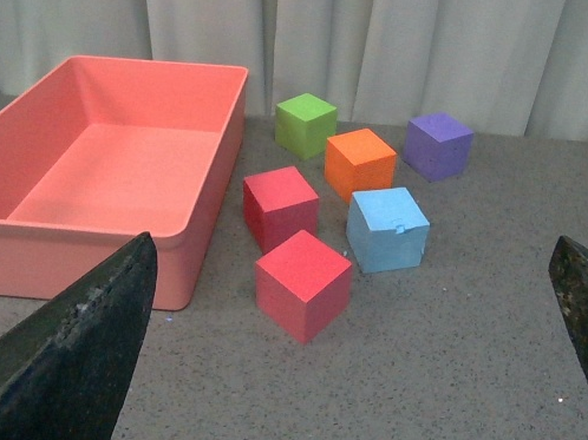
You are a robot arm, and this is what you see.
Q1. If the gripper were to line up with the block near <302, 278>, would it shift left or right?
A1. Left

Q2. what is distance of the block near <302, 278> to the camera
(Unit: inches)
A2. Roughly 14.9 inches

Q3. Determine the vertical component, in the gripper camera image, of the block near <302, 278>'s offset from the gripper's pointing line. (Unit: inches)
A3. Down by 7.9 inches

